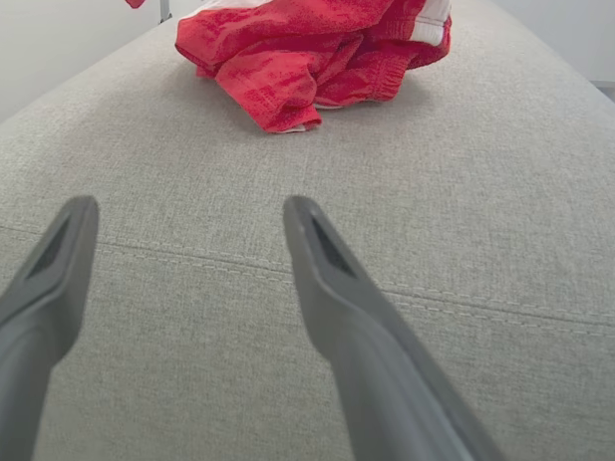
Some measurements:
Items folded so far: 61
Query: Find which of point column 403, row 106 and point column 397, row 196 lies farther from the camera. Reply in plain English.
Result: Point column 403, row 106, by depth.
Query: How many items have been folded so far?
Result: 61 items have been folded so far.
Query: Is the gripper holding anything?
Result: No, it's empty.
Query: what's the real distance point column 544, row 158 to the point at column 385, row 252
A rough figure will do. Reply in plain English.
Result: Somewhere around 5 inches.
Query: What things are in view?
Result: Crumpled red and white fabric, a grey fabric surface, gripper fingers.
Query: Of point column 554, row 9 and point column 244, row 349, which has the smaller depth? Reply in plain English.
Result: Point column 244, row 349 sits closer.
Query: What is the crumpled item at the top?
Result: It is a piece of red and white fabric, possibly clothing.
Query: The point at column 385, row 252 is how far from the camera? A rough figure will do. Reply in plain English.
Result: The point at column 385, row 252 sits about 10 inches away.
